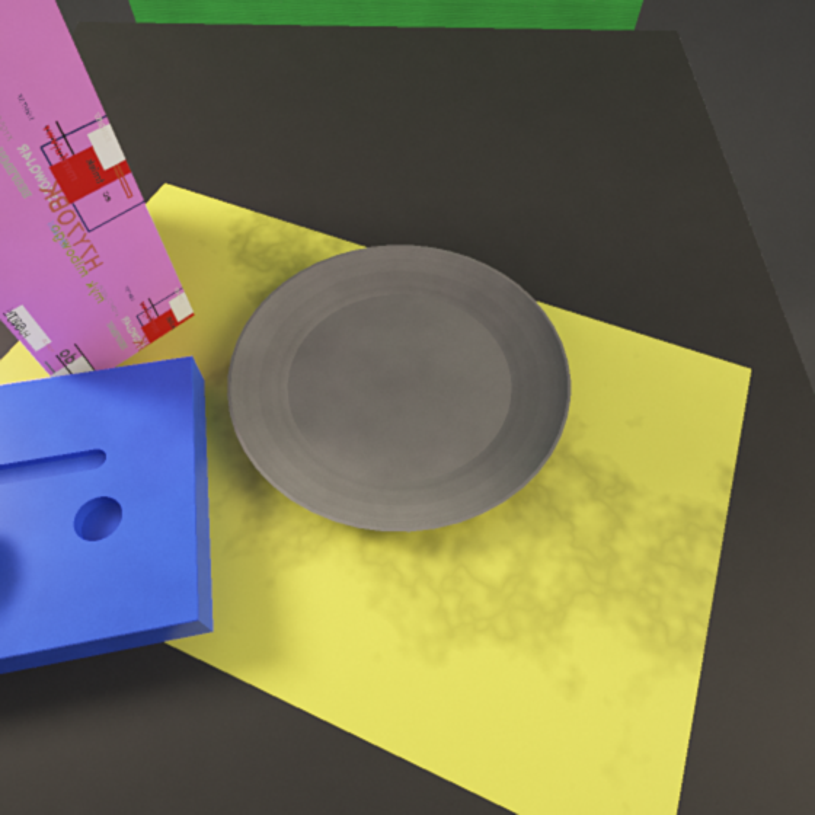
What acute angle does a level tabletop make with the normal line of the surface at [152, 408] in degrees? 90
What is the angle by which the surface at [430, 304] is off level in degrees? 1
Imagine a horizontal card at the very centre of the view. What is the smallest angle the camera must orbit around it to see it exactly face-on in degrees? 31
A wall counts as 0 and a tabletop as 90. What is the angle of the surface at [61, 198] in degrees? 0
